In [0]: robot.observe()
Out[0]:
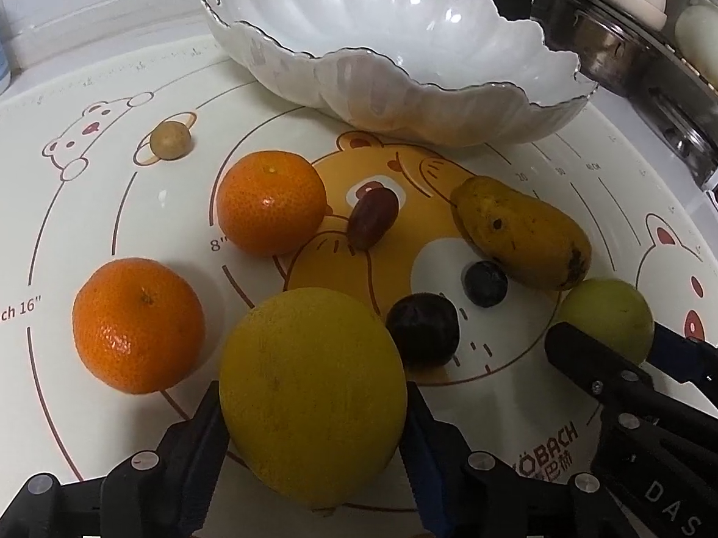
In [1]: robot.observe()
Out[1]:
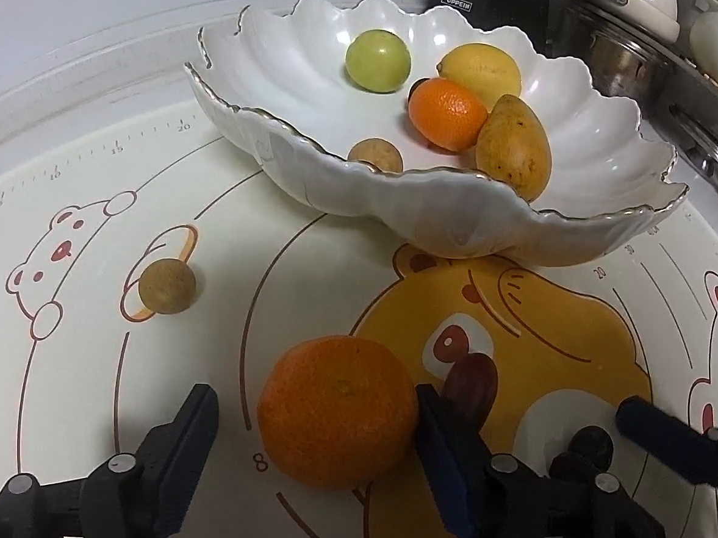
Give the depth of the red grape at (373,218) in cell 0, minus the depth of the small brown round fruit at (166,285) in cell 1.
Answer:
2.8 centimetres
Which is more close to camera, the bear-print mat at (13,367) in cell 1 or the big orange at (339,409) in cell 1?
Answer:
the big orange
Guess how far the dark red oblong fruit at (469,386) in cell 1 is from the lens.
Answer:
11.4 centimetres
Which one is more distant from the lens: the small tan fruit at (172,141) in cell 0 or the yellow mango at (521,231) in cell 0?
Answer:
the small tan fruit
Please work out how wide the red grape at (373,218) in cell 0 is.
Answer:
1.9 centimetres
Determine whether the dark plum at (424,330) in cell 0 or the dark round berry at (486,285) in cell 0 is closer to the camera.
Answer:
the dark plum
